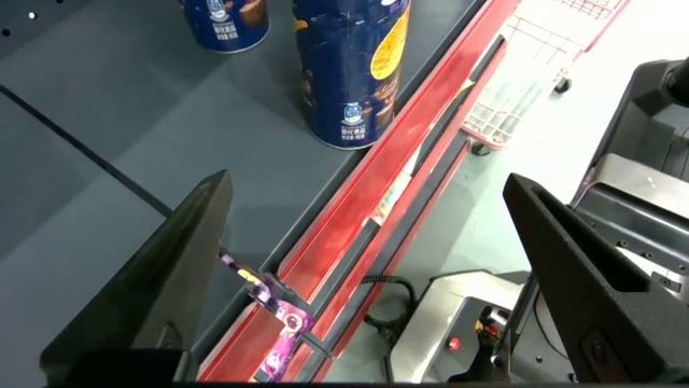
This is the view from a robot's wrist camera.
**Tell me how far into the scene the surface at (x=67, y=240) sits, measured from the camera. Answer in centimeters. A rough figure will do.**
23 cm from the camera.

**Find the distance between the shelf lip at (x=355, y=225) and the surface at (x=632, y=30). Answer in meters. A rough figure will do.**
It's about 2.11 m.

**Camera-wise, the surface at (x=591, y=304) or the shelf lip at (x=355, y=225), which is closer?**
It's the surface at (x=591, y=304).

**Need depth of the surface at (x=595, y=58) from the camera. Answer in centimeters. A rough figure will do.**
It's about 157 cm away.

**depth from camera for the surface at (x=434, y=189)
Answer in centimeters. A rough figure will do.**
Approximately 118 cm.

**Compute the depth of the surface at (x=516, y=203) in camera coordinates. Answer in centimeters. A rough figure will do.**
It's about 12 cm away.

